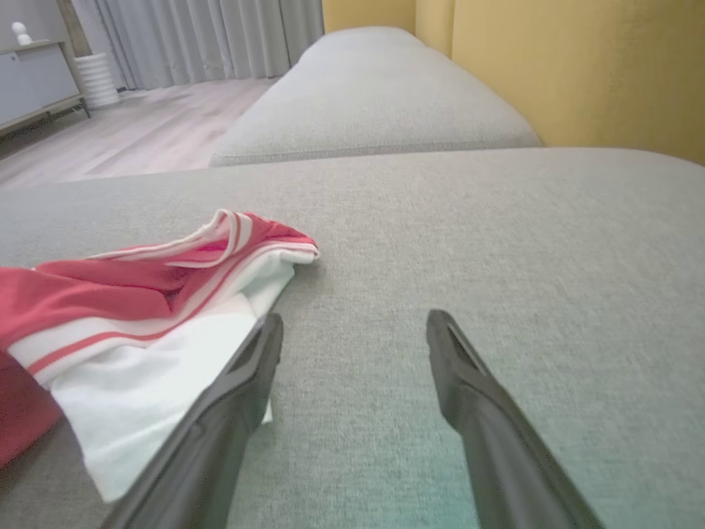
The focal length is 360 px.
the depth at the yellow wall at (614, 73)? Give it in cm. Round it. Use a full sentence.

The camera sees the yellow wall at (614, 73) at a depth of 48 centimetres.

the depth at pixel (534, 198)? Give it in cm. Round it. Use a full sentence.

The camera sees pixel (534, 198) at a depth of 29 centimetres.

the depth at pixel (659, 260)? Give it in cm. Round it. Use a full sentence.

The camera sees pixel (659, 260) at a depth of 22 centimetres.

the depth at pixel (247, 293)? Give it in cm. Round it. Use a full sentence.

The camera sees pixel (247, 293) at a depth of 20 centimetres.

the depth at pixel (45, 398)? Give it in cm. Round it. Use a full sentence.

The camera sees pixel (45, 398) at a depth of 15 centimetres.

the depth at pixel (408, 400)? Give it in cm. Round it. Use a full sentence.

The camera sees pixel (408, 400) at a depth of 15 centimetres.

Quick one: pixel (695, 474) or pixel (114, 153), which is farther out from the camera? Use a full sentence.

Between pixel (114, 153) and pixel (695, 474), the more distant from the lens is pixel (114, 153).

